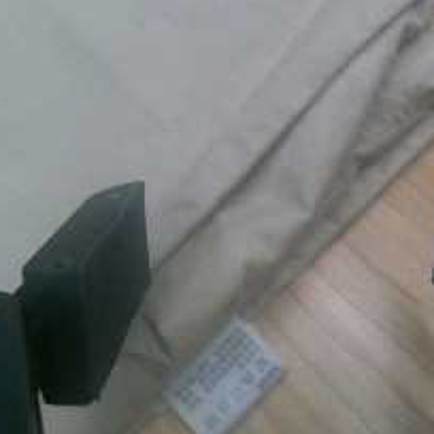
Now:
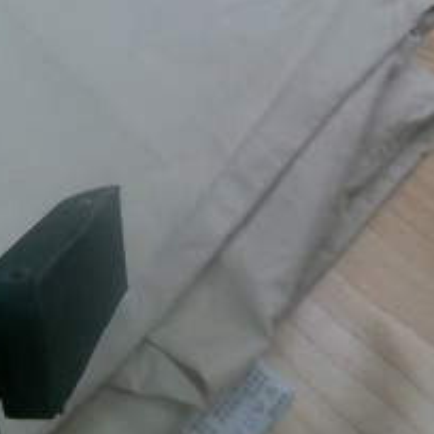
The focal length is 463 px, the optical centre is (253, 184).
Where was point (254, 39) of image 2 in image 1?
[263, 3]
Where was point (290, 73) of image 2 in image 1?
[297, 34]
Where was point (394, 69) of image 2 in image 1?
[413, 29]
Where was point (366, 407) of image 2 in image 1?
[366, 386]
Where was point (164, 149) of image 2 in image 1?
[165, 113]
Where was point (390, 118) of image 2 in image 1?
[407, 81]
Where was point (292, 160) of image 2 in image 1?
[292, 121]
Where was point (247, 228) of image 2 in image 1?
[241, 190]
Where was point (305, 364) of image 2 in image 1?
[302, 338]
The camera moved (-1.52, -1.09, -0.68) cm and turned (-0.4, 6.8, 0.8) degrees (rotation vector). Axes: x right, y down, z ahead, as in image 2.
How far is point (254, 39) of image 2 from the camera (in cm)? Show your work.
Same point in image 1: (263, 3)
Lens distortion: small
With the camera's turn undone = (263, 3) rotated by (0.4, -6.8, -0.8) degrees = (205, -1)
Parallax in x = 205 − 254 = -49 px
Pixels from centre = 205 − 253 = -48 px
Depth = (focal length × move right − pixels from centre × move ahead) ÷ parallax = (463 × (-1.52) − (-48) × (-0.68)) ÷ (-49) = (-703.76 − 32.64) ÷ (-49) = -736.4 ÷ (-49) = 15.0 cm
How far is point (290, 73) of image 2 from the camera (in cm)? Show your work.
Same point in image 1: (297, 34)
Lens distortion: small
With the camera's turn undone = (297, 34) rotated by (0.4, -6.8, -0.8) degrees = (240, 31)
Parallax in x = 240 − 290 = -50 px
Pixels from centre = 240 − 253 = -13 px
Depth = (focal length × move right − pixels from centre × move ahead) ÷ parallax = (463 × (-1.52) − (-13) × (-0.68)) ÷ (-50) = (-703.76 − 8.84) ÷ (-50) = -712.6 ÷ (-50) = 14.3 cm
